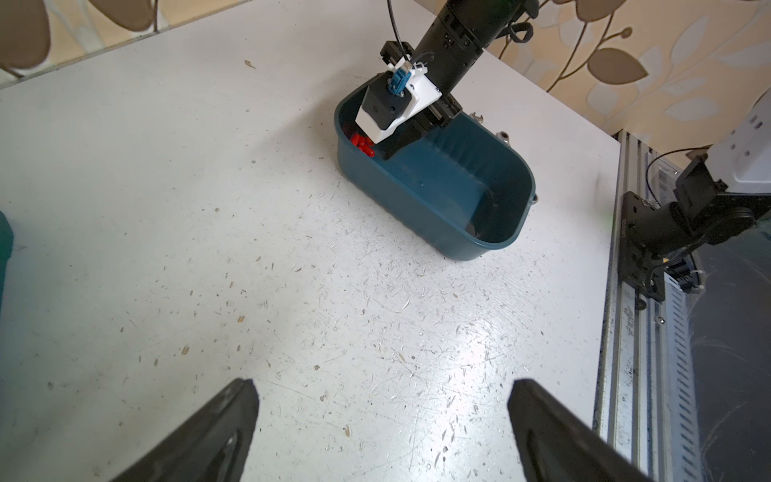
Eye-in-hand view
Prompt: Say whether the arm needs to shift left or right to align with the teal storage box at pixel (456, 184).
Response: right

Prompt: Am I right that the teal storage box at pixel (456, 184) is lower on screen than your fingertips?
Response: no

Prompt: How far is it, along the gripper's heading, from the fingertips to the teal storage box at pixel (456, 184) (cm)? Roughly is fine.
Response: 32

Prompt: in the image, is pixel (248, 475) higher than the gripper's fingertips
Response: no

